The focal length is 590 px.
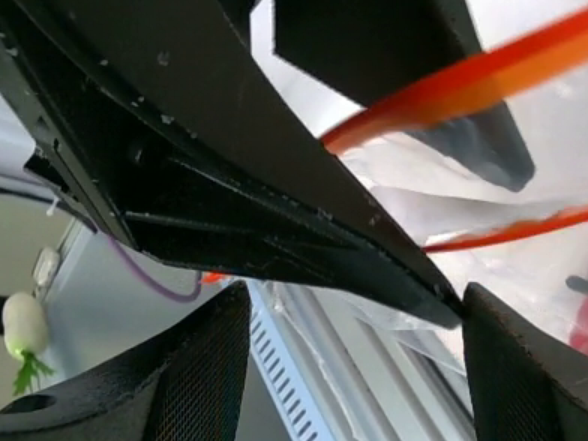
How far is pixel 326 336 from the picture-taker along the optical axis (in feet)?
1.538

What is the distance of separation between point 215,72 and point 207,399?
0.197 feet

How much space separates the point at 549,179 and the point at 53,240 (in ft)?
2.758

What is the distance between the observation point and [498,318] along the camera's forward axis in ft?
0.391

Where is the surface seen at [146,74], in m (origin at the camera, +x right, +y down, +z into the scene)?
(-0.022, -0.022, 0.094)

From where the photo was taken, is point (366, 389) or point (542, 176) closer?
point (542, 176)

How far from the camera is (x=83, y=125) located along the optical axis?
0.367 feet

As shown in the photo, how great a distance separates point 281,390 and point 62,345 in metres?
0.498

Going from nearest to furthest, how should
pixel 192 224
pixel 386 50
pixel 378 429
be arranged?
pixel 192 224 < pixel 386 50 < pixel 378 429

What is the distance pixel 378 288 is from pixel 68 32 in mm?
91

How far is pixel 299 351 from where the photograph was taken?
48.8cm

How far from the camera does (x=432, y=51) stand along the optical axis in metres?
0.150

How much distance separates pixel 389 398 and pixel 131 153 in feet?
1.071

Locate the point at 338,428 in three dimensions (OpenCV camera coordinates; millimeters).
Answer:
(33, 158, 434)

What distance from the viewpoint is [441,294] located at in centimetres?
14.3

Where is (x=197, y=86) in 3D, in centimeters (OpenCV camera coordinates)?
(-1.6, -2.2, 10.1)

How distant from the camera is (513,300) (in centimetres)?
35.0

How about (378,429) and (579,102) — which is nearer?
(579,102)

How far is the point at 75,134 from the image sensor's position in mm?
112

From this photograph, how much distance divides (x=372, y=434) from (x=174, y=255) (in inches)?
12.16

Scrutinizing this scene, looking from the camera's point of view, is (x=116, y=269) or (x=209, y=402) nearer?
(x=209, y=402)

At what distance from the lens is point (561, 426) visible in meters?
0.076

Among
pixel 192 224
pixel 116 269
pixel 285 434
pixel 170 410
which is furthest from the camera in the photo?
pixel 116 269
